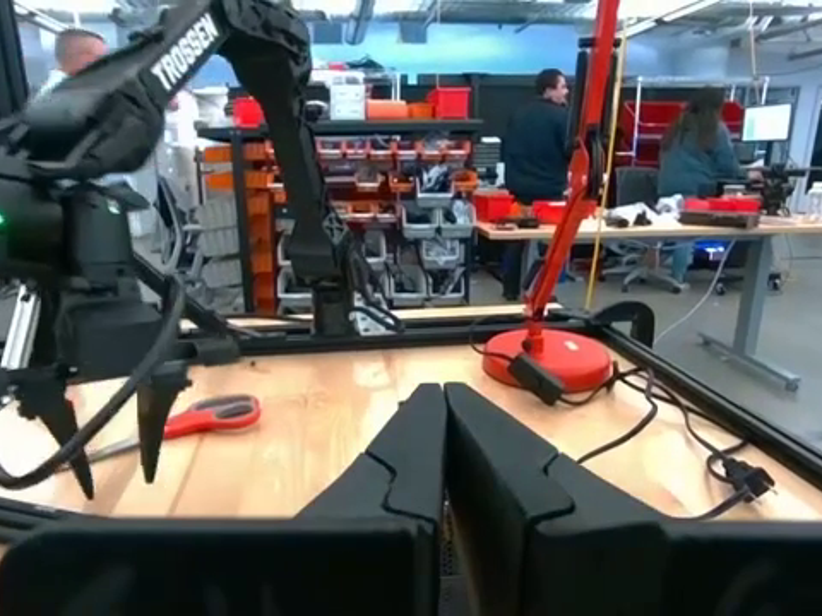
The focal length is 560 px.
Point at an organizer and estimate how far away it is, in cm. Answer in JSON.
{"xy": [442, 250], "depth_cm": 243.6}
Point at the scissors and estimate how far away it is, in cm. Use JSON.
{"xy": [225, 413], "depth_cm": 55.7}
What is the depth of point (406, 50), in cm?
486.8
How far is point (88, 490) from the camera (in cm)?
38.6
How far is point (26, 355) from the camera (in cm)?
64.6
